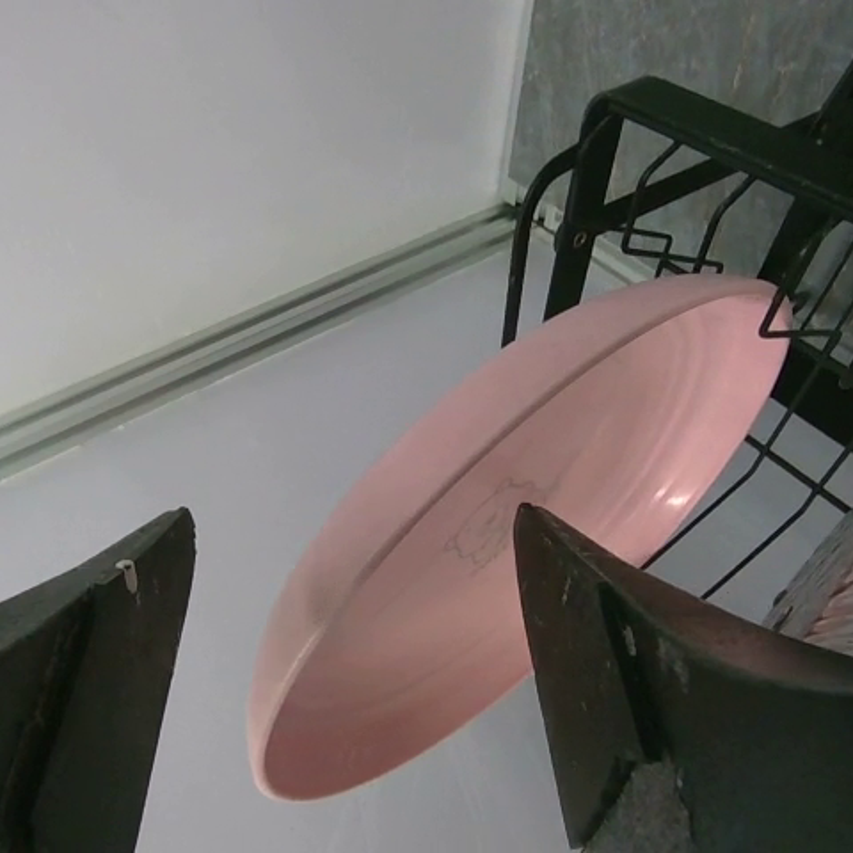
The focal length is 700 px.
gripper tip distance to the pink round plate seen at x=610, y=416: 10.1 centimetres
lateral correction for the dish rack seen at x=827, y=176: right
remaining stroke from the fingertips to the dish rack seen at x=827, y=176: 6.5 centimetres
